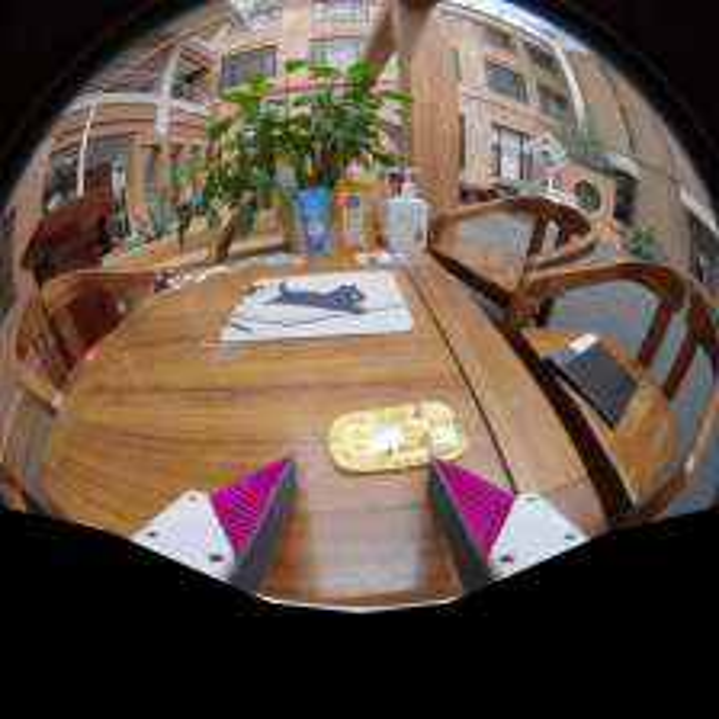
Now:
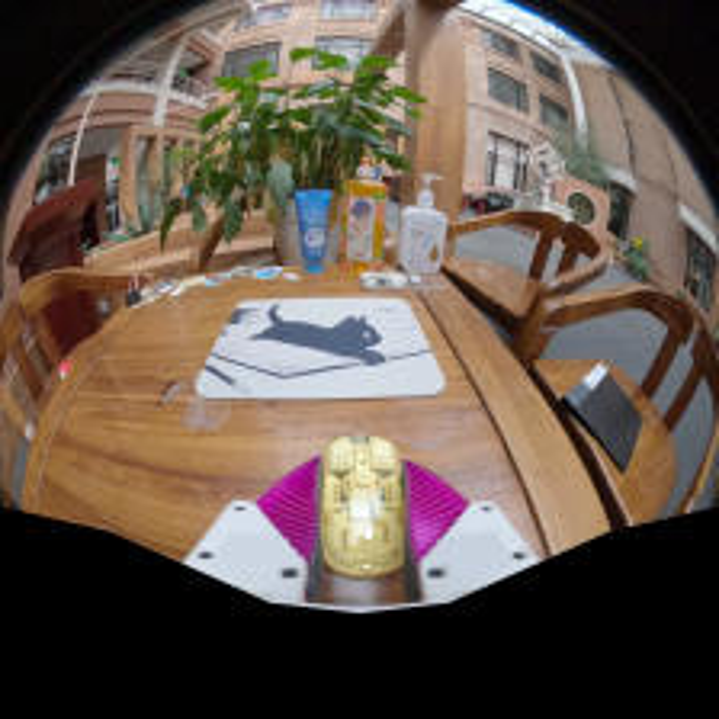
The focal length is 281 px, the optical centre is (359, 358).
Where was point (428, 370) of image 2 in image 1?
[401, 317]
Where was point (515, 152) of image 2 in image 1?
[518, 142]
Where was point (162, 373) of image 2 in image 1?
[192, 332]
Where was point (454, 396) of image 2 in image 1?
[419, 333]
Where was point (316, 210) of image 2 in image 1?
[316, 205]
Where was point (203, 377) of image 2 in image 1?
[227, 329]
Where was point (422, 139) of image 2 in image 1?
[417, 135]
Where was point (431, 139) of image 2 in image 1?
[426, 135]
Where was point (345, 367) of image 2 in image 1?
[335, 317]
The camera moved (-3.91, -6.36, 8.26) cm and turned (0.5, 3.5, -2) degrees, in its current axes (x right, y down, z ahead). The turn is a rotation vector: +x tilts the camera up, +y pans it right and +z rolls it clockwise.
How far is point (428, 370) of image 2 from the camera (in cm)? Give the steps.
In image 1: (401, 317)
Lens distortion: small
Corrected for the turn = (401, 317) rotated by (-0.5, -3.5, 2) degrees = (385, 321)
Shift in y = 321 - 370 = -49 px
Pixels from centre = 321 - 358 = -37 px
Depth = (focal length * move down - pixels from centre * move ahead) / shift = (281 * (-6.36) - (-37) * 8.26) / (-49) = (-1787.16 - (-305.62)) / (-49) = -1481.54 / (-49) = 30.2 cm
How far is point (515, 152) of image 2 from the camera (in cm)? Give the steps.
In image 1: (518, 142)
Lens distortion: too large to triangulate
Estimated depth ≈ 530.4 cm
